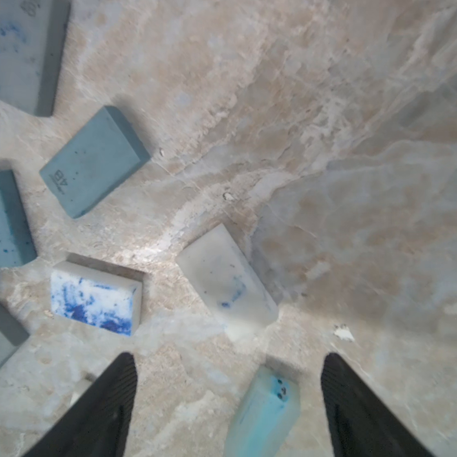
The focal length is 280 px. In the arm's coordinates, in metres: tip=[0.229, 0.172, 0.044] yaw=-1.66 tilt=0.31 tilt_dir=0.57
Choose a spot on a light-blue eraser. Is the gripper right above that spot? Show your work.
Light-blue eraser: pixel (264, 412)
Where the gripper would land: (244, 326)
Offset right in the picture: about 0.010 m
Offset up in the picture: about -0.037 m
Picture right, in the arm's axes = (cos(yaw), sin(yaw)) = (cos(-1.66), sin(-1.66)) = (-0.089, -0.996)
Picture up, in the arm's axes = (-sin(yaw), cos(yaw)) = (0.996, -0.089)
Move = offset right * picture right + offset up * picture up = 0.010 * (-0.089, -0.996) + (-0.037) * (0.996, -0.089) = (-0.038, -0.007) m
New position = tip + move = (0.229, 0.172) + (-0.038, -0.007) = (0.191, 0.165) m
Length of the move = sqrt((-0.038)^2 + (-0.007)^2) = 0.039 m
Lined up (within 0.02 m)? 0.039 >= 0.02, so no
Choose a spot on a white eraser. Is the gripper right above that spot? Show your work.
White eraser: pixel (225, 281)
Where the gripper would land: (244, 326)
Offset right in the picture: about -0.008 m
Offset up in the picture: about 0.019 m
Picture right, in the arm's axes = (cos(yaw), sin(yaw)) = (cos(-1.66), sin(-1.66)) = (-0.089, -0.996)
Picture up, in the arm's axes = (-sin(yaw), cos(yaw)) = (0.996, -0.089)
Move = offset right * picture right + offset up * picture up = -0.008 * (-0.089, -0.996) + 0.019 * (0.996, -0.089) = (0.020, 0.006) m
New position = tip + move = (0.229, 0.172) + (0.020, 0.006) = (0.249, 0.178) m
Length of the move = sqrt(0.020^2 + 0.006^2) = 0.021 m
Lined up (within 0.02 m)? 0.021 >= 0.02, so no
